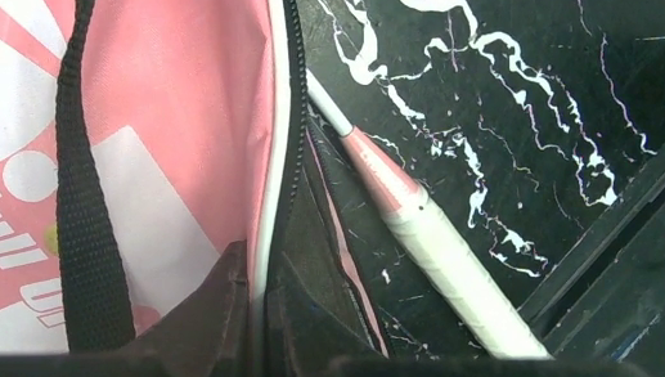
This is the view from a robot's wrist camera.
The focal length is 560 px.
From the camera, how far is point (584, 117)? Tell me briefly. About 32.1 centimeters from the camera.
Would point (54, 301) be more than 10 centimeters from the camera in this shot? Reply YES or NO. YES
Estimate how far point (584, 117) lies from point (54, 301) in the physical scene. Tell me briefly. Roughly 28.5 centimeters in a straight line.
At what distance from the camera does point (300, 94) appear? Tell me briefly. Approximately 11.8 centimeters.
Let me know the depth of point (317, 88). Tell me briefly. 24.5 centimeters or so.
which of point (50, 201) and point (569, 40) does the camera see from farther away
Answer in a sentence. Point (569, 40), it's more distant.
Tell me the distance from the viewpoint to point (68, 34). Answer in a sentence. Its depth is about 20.1 centimeters.
